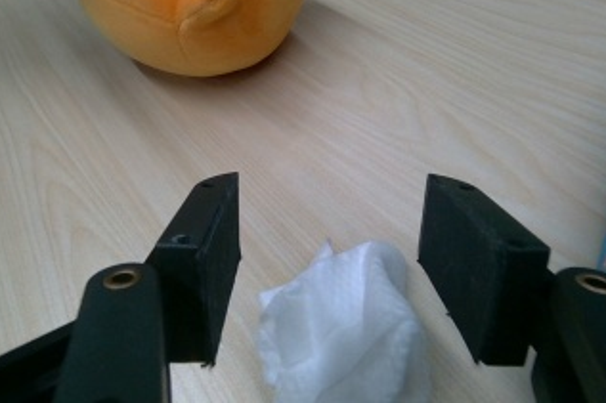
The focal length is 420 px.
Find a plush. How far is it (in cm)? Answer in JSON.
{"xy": [192, 2], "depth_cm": 19.9}
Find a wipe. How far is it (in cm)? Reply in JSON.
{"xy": [345, 325], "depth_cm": 13.8}
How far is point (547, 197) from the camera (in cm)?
18.2
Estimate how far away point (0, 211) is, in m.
0.23
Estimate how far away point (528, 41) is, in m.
0.25
